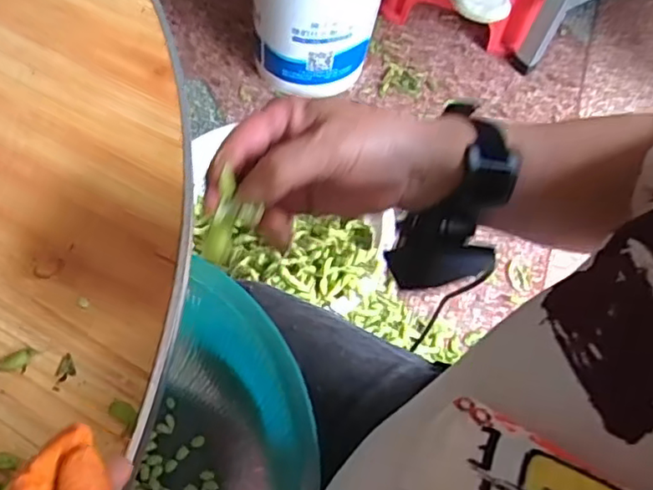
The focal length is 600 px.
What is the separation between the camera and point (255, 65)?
149.6 cm

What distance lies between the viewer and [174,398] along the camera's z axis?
618 millimetres

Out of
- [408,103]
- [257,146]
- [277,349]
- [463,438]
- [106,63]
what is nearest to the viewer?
[463,438]

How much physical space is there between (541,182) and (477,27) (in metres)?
1.33

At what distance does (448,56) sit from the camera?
1.56 metres

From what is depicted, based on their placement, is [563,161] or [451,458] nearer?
[451,458]

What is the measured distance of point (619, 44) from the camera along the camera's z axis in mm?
1606

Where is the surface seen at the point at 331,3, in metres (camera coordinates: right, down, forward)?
(0.001, -0.483, 1.241)

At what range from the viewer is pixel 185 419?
2.004 ft

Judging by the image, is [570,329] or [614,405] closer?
[614,405]

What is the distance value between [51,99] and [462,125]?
0.30m

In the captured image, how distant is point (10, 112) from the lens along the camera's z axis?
1.393 feet

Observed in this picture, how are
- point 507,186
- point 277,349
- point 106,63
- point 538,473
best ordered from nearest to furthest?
1. point 538,473
2. point 507,186
3. point 106,63
4. point 277,349

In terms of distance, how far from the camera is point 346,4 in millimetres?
1260

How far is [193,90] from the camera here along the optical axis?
4.629ft

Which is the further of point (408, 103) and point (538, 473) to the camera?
point (408, 103)

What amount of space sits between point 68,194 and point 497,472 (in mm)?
309

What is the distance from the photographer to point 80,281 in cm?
36.2

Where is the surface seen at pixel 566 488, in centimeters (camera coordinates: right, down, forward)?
(7.4, 7.7, 20.8)

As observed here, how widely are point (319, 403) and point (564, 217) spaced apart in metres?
0.27

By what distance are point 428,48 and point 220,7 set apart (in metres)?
0.54

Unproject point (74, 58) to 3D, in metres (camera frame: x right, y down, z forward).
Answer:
(-0.202, -0.150, 0.458)

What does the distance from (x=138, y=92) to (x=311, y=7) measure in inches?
34.51
